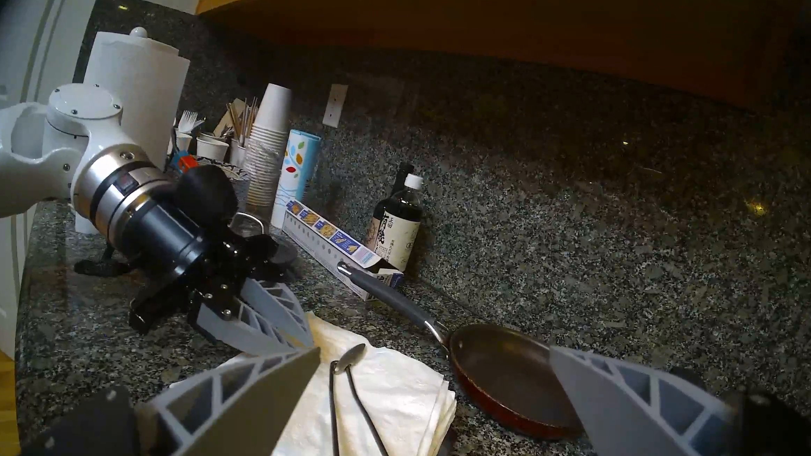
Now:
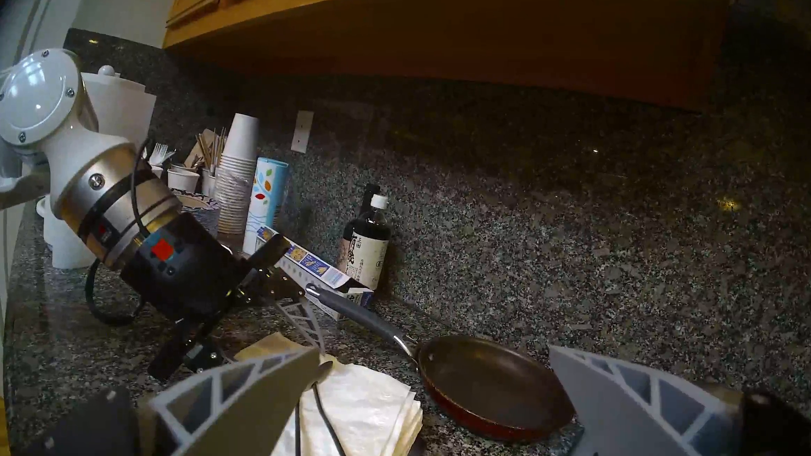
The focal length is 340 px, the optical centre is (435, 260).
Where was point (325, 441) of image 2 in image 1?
[362, 430]
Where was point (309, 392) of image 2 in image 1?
[342, 376]
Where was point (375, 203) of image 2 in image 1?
[409, 183]
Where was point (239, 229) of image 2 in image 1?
[268, 201]
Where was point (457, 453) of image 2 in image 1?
[487, 446]
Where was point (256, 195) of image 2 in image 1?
[287, 168]
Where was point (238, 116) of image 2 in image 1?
[271, 87]
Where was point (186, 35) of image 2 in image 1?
[220, 2]
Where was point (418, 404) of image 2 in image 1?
[452, 394]
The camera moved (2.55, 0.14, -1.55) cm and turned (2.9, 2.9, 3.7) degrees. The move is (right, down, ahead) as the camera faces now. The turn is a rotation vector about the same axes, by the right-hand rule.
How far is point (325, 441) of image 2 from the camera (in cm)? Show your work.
Match in image 1: (362, 430)
Lens distortion: too large to triangulate
Depth ≈ 24.4 cm
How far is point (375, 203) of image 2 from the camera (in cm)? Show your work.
Match in image 1: (409, 183)
Lens distortion: small
With the camera's turn undone = (409, 183) rotated by (-2.9, -2.9, -3.7) degrees = (388, 203)
Disparity in x = 388 - 375 = 13 px
Pixels from centre = 388 - 435 = -47 px
Depth = (focal length * move right - pixels from centre * move ahead) / disparity = (340 * 2.55 - (-47) * (-1.55)) / 13 = (867 - 72.85) / 13 = 794.15 / 13 = 61.1 cm
